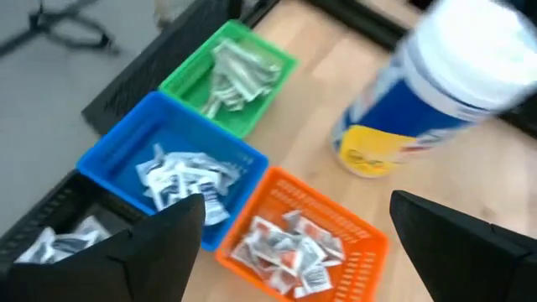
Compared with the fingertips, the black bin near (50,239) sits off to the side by 20 cm left.
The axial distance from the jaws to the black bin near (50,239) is 10 cm.
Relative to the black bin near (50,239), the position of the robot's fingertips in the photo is higher.
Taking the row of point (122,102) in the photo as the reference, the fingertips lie below it.
